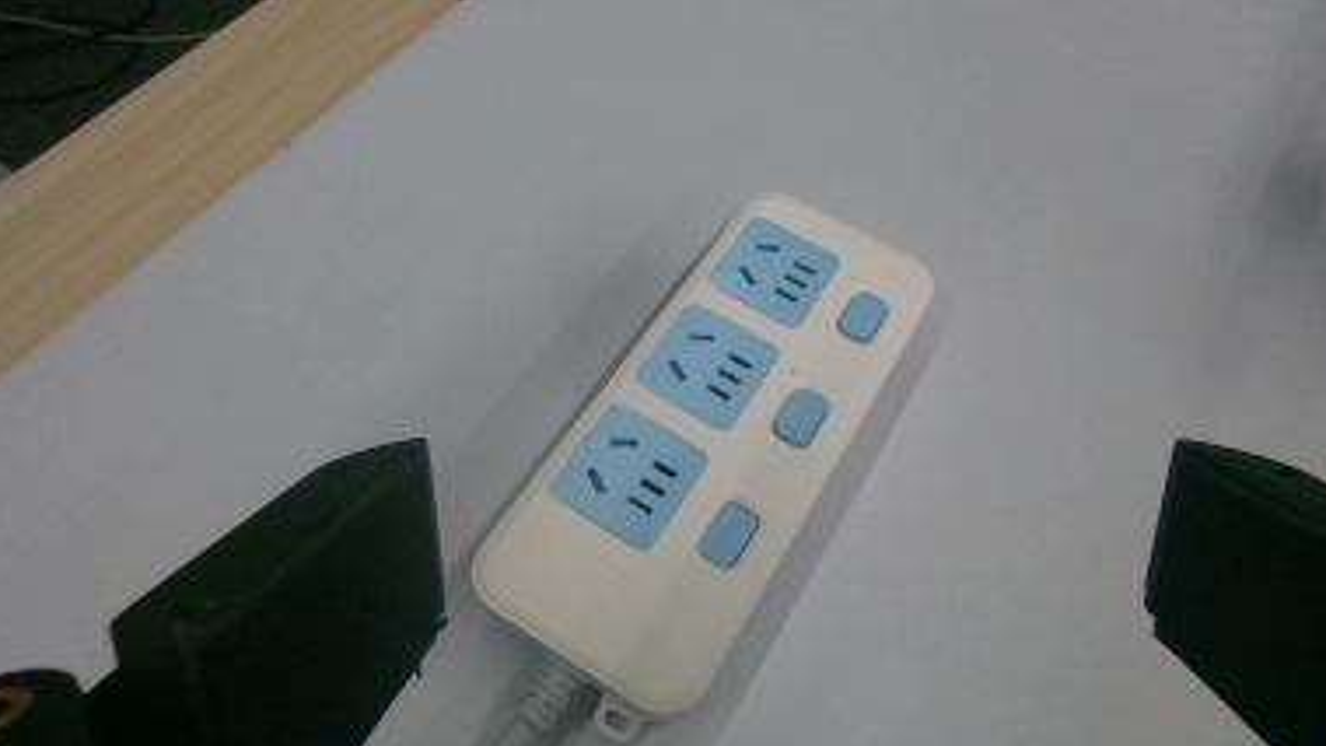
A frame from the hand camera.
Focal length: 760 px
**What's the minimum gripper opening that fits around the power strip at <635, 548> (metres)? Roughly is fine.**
About 0.07 m

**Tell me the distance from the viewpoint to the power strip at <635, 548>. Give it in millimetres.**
About 207 mm

